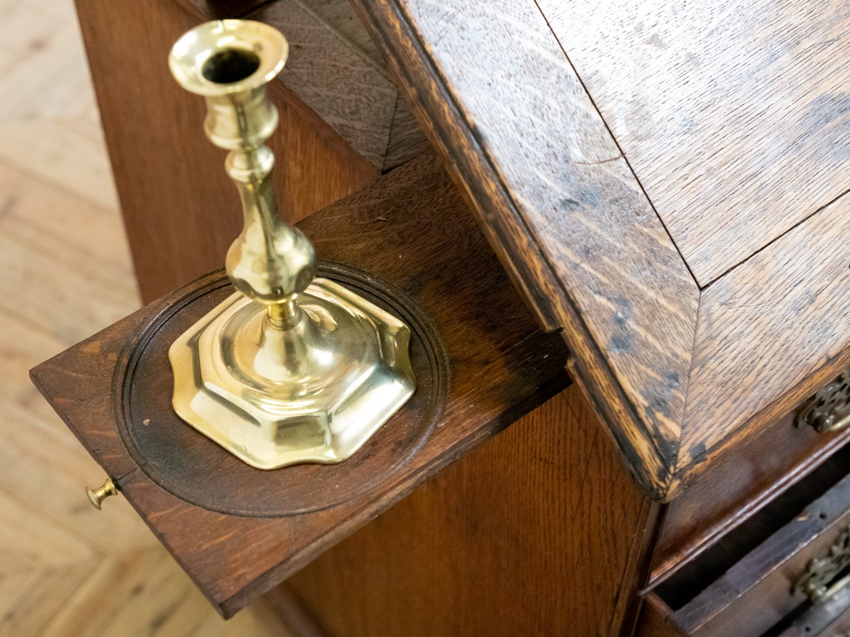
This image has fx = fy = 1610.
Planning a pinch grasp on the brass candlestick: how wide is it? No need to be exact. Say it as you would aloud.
eighty-eight millimetres
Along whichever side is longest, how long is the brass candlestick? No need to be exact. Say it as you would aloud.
one hundred eighty millimetres
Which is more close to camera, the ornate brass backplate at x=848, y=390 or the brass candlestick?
the brass candlestick
